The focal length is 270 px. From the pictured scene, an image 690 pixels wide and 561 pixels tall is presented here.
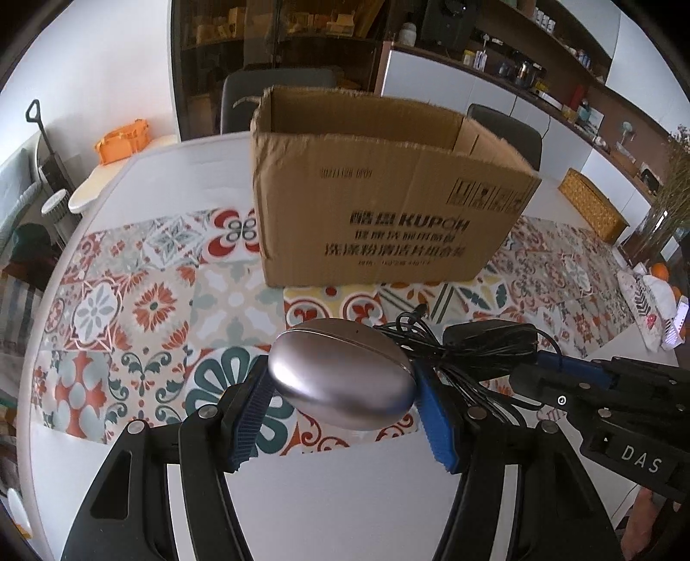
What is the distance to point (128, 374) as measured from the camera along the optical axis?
172 mm

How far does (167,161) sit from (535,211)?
77.0cm

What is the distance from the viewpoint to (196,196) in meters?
0.325

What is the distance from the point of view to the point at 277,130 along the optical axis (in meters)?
0.237

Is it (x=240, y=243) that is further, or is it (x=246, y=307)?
(x=240, y=243)

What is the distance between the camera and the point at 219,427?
69 millimetres

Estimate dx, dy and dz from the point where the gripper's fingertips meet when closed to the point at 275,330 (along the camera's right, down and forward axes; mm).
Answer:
(-57, -3, 92)

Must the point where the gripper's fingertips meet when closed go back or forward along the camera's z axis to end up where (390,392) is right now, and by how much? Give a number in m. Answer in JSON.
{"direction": "back", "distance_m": 0.035}

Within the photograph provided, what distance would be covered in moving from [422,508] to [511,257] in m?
0.340

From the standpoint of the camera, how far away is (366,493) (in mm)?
151

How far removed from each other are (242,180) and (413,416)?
1.241 feet

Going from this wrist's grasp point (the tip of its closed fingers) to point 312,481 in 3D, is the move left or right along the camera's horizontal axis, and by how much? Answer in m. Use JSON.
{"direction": "left", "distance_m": 0.021}

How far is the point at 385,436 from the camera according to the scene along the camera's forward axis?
0.180m

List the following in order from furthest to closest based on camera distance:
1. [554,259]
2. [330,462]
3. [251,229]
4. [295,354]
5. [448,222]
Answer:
[554,259] > [251,229] > [448,222] > [330,462] > [295,354]

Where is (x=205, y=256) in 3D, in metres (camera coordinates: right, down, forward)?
(-0.149, -0.040, 0.260)

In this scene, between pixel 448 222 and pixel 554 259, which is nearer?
pixel 448 222

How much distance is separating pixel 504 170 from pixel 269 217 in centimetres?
17.5

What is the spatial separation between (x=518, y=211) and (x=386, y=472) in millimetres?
243

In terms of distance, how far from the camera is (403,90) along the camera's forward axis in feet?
2.573

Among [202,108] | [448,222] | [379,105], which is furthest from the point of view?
[202,108]

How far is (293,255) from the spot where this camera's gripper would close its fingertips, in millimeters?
109

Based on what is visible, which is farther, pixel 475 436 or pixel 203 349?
pixel 203 349

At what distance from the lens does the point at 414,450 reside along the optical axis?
175mm

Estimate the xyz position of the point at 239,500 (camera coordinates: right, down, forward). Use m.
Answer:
(-0.074, 0.149, 0.136)

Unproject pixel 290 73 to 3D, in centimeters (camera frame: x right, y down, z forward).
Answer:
(-16.2, -69.4, 61.2)

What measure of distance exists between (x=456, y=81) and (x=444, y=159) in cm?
105.2

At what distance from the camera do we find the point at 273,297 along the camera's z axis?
24.2cm
